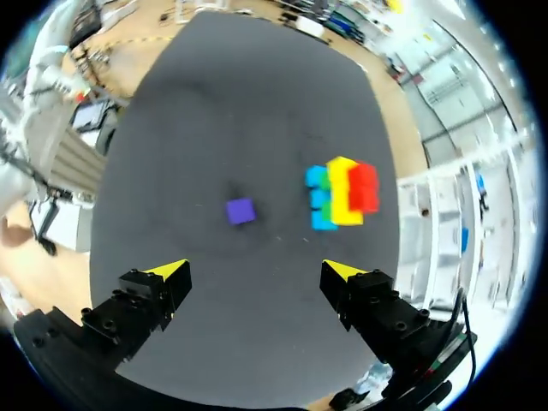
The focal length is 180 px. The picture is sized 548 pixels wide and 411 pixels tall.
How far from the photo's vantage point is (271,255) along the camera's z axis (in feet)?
0.861

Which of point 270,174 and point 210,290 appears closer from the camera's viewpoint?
point 210,290

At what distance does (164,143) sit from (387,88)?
3092mm

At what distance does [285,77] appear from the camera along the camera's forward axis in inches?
13.42

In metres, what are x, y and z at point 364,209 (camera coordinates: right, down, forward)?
(0.123, 0.012, 0.195)

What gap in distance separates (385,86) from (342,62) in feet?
8.139

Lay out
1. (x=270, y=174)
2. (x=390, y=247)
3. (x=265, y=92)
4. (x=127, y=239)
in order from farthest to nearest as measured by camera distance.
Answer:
(x=390, y=247) → (x=265, y=92) → (x=270, y=174) → (x=127, y=239)

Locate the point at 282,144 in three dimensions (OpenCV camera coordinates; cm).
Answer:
(3.4, -9.6, 30.2)

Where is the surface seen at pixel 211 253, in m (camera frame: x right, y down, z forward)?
(-0.070, 0.074, 0.237)

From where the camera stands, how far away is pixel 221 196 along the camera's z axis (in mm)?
255

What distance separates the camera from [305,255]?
10.99 inches

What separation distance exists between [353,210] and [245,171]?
0.165 m

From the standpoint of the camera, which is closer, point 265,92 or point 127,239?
point 127,239

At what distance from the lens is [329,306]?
27.7cm

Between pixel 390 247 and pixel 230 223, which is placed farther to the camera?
pixel 390 247

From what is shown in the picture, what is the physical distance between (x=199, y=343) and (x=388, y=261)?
43.4cm

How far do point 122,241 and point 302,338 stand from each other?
338 millimetres

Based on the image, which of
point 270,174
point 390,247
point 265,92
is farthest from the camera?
point 390,247

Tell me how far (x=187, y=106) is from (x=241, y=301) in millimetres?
326

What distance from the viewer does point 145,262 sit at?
205mm

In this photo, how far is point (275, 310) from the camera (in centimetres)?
24.8

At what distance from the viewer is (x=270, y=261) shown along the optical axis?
0.260 m

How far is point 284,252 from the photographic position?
10.61 inches
